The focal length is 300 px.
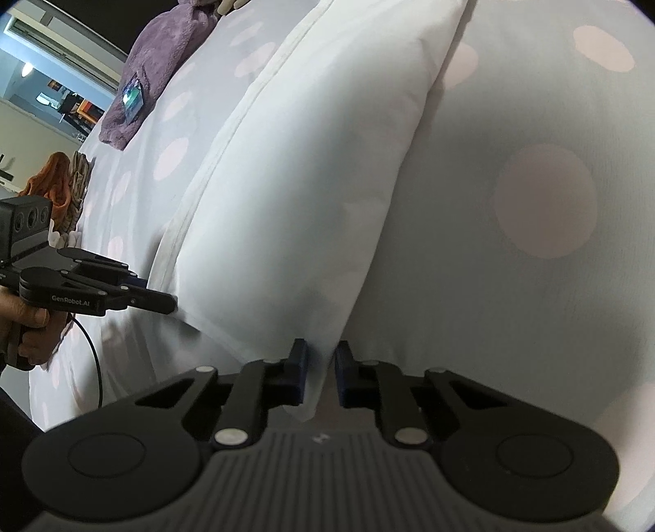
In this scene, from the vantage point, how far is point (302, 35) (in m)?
0.302

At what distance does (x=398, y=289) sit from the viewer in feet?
0.588

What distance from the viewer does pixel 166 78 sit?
0.519 meters

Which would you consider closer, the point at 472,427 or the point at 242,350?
the point at 472,427

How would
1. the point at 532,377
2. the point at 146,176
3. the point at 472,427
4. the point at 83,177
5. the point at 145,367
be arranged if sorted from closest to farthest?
the point at 472,427
the point at 532,377
the point at 145,367
the point at 146,176
the point at 83,177

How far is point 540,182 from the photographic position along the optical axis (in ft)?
0.488

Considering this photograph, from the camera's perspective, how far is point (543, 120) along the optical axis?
15.2 centimetres

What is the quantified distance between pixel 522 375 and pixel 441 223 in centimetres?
10.0

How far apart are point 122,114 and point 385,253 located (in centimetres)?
70.9

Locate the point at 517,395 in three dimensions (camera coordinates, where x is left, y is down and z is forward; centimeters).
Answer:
(-9.8, 6.0, 12.9)

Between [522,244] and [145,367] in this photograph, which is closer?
[522,244]

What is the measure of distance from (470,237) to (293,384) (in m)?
0.132

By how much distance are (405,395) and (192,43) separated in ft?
2.643

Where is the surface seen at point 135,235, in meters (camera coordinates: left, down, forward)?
(0.260, -0.058, 0.357)

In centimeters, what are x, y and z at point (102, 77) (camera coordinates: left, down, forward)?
(201.7, -179.5, 174.7)

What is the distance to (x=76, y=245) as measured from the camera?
1.559 ft

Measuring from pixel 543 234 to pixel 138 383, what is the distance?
1.284 feet

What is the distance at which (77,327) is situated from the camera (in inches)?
16.14

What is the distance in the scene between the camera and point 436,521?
0.036m

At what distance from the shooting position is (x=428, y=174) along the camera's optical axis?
0.616 ft

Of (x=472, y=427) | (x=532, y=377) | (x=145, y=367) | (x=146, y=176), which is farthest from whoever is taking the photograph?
(x=146, y=176)

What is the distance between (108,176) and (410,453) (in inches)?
28.31

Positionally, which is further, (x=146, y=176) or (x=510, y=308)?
(x=146, y=176)
